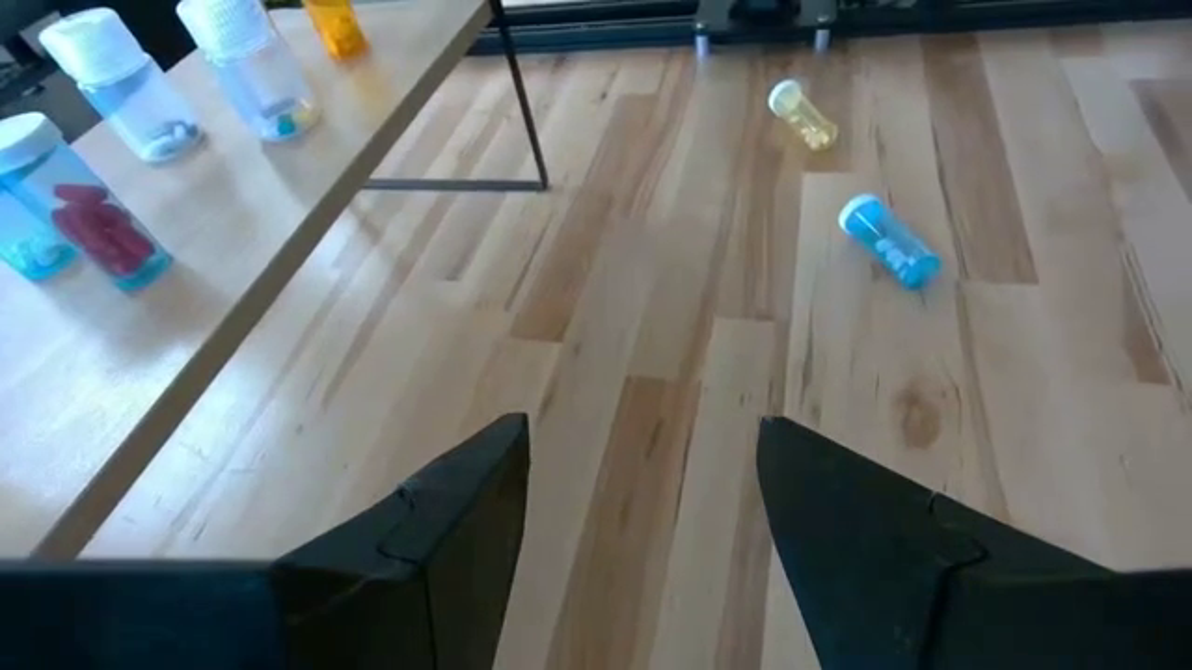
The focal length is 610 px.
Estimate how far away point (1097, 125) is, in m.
0.416
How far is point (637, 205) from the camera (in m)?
0.447
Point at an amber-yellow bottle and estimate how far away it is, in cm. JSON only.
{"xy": [349, 47], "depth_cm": 34.3}
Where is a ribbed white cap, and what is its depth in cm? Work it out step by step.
Position in the image: (230, 26)
Edges: (189, 29), (272, 29)
Span in pixels = 272 - 189 = 83 px
Physical span ≈ 3.5 cm
Distance from the camera = focal length * physical span / span in pixels = 610 * 3.5 / 83 = 25.7 cm
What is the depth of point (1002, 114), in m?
0.441
